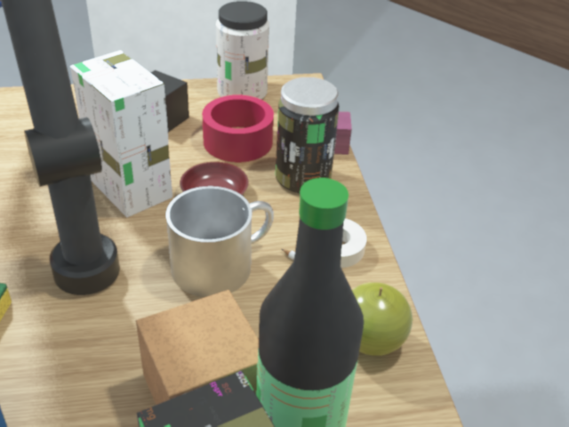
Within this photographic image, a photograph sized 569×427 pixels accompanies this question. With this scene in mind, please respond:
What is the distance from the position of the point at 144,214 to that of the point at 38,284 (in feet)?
0.520

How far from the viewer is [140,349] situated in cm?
64.8

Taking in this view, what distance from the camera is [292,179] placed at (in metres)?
0.892

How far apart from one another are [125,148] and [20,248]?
0.568ft

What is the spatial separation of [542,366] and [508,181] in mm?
770

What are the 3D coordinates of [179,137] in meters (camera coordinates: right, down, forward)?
(-0.152, -0.109, 0.997)

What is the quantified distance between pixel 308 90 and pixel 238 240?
0.228 metres

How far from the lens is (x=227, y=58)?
1.021 m

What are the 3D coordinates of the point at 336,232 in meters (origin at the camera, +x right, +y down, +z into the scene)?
(0.032, 0.012, 0.435)

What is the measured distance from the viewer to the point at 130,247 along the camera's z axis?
0.818 m

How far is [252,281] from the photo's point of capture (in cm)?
78.5

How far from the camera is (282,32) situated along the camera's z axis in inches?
92.04

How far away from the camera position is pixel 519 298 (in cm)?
193.6

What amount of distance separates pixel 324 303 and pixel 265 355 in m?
0.070

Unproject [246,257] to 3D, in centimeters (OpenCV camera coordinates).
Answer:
(-4.2, 4.8, 76.1)

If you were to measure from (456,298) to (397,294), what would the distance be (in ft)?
4.240

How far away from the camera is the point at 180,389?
0.574 m

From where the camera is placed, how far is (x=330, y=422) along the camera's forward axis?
0.533 m
